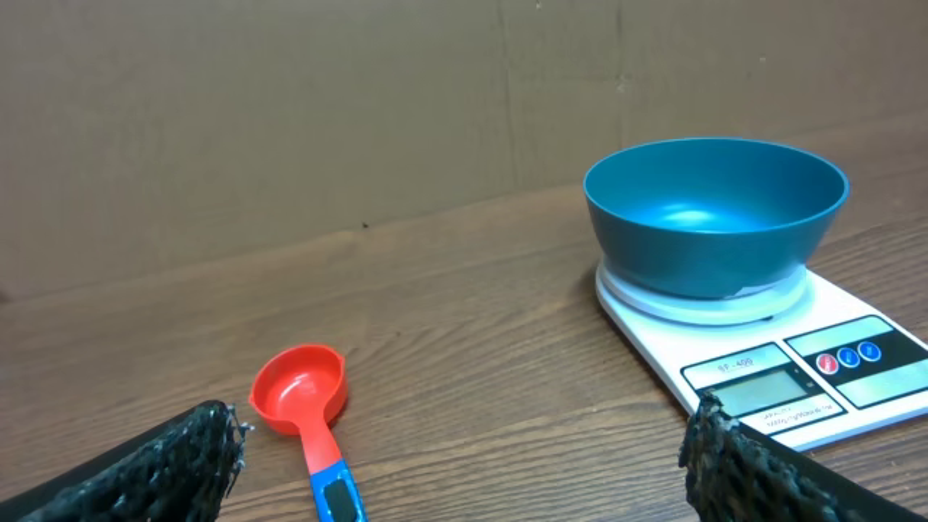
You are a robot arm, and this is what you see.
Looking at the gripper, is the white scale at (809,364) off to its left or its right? right
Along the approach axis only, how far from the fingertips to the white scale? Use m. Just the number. 0.156
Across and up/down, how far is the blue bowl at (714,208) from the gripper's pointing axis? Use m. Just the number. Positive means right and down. +0.213, +0.063
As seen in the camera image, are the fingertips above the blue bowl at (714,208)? no
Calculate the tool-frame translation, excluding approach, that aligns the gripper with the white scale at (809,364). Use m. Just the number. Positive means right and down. +0.208, +0.107
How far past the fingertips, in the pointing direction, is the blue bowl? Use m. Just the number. 0.311
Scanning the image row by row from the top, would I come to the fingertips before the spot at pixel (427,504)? yes
